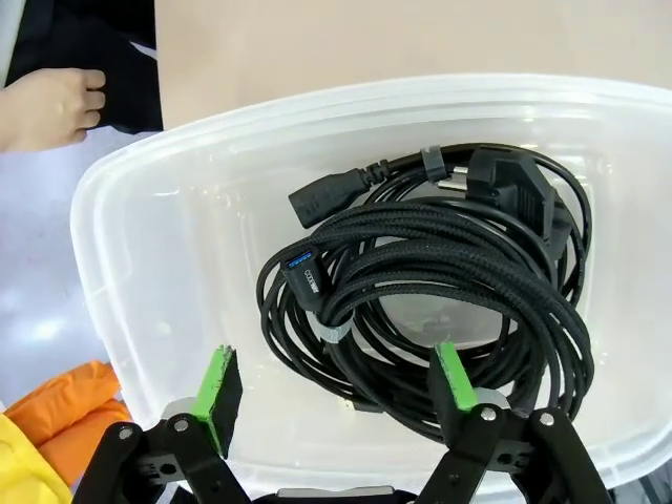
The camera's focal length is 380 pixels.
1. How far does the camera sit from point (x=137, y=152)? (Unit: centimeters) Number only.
14.0
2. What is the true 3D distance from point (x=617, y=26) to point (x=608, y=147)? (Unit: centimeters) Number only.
9.3
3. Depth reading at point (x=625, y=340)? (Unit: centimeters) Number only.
23.4
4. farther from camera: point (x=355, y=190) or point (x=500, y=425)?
point (x=355, y=190)
